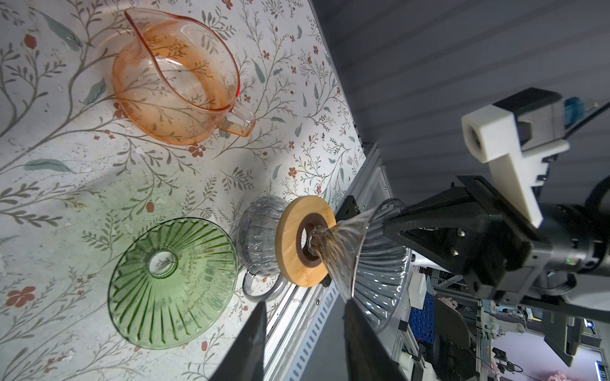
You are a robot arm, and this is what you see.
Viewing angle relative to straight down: 47 deg
